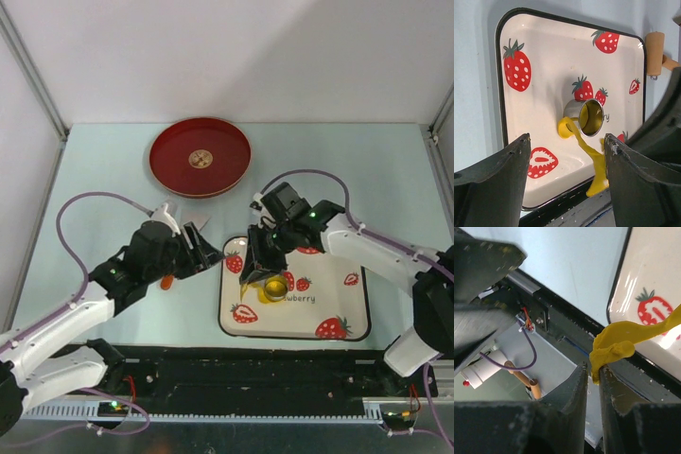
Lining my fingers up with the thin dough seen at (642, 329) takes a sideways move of 0.037 m right.
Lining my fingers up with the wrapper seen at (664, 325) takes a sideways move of 0.055 m right.
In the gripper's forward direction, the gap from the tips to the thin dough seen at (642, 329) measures 0.023 m.
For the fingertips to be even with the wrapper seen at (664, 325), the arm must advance 0.027 m.
